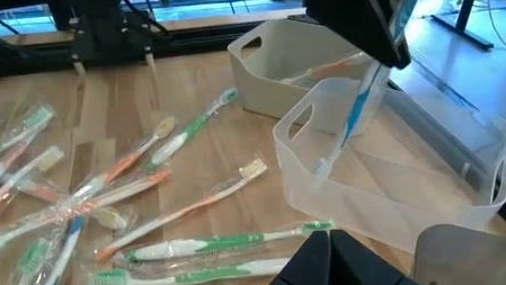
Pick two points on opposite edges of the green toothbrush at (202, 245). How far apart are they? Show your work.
True size ≈ 18.4 cm
Endpoints: (124, 256), (331, 227)
Size in pixels = √((331 - 124)² + (256 - 227)²) = 209 px
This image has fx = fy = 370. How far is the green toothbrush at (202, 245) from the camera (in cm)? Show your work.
Depth = focal length × true size / size in pixels = 370 × 18.4 / 209 = 32.6 cm
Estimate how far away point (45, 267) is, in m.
0.294
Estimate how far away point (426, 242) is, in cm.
24.2
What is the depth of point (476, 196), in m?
0.374
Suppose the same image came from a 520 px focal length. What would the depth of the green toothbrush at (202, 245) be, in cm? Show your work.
Depth = focal length × true size / size in pixels = 520 × 18.4 / 209 = 45.8 cm
